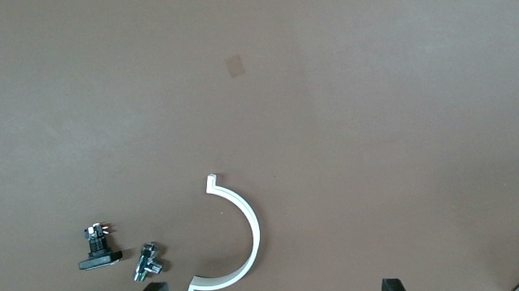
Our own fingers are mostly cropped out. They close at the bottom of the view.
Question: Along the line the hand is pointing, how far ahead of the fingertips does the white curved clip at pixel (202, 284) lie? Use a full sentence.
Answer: The along-axis distance from the fingertips to the white curved clip at pixel (202, 284) works out to 37.8 cm.

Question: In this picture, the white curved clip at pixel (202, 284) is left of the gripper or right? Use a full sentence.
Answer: To center on the white curved clip at pixel (202, 284), the arm must translate left.

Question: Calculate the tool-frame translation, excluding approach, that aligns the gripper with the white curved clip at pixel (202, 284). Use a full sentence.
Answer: Aligning the claw with the white curved clip at pixel (202, 284) in gripper coordinates takes 14.1 cm left and 17.5 cm down.

